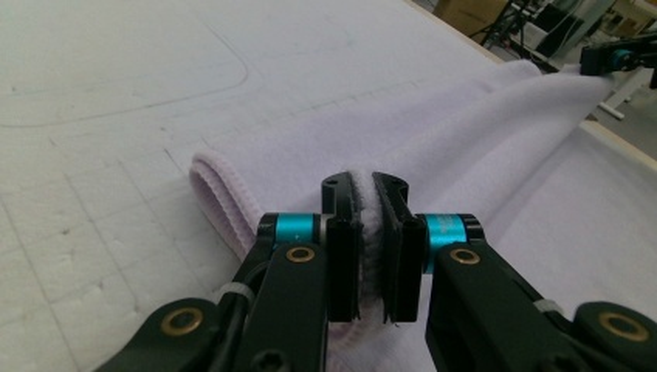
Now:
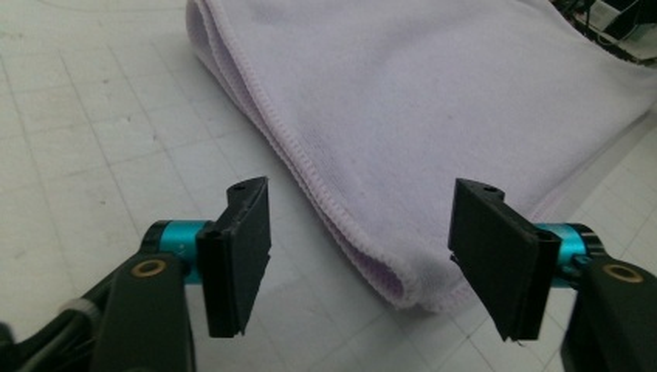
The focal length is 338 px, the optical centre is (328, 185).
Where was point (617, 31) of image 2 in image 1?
[547, 50]
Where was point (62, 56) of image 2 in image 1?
[5, 201]
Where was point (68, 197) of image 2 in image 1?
out of view
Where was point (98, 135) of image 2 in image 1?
[61, 320]
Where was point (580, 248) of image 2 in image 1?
on the gripper
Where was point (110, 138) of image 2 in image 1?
[79, 322]
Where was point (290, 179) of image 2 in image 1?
hidden
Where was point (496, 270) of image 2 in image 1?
on the gripper
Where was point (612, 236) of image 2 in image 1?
hidden
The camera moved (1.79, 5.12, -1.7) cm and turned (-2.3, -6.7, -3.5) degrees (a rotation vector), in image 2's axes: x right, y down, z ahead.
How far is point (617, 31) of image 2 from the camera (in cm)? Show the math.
In image 1: (547, 50)
Lens distortion: small
With the camera's turn undone = (547, 50) rotated by (2.3, 6.7, 3.5) degrees = (622, 37)
Shift in y = 37 - 31 = 6 px, too small to triangulate
Depth ≈ 248.9 cm
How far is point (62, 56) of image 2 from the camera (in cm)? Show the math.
In image 1: (5, 201)
Lens distortion: small
With the camera's turn undone = (5, 201) rotated by (2.3, 6.7, 3.5) degrees = (73, 170)
Shift in y = 170 - 56 = 114 px
Pixels from centre = 170 - 185 = -15 px
Depth = (focal length × move down - pixels from centre × move ahead) / shift = (338 × 5.12 - (-15) × (-1.7)) / 114 = (1730.56 - 25.5) / 114 = 1705.06 / 114 = 15.0 cm
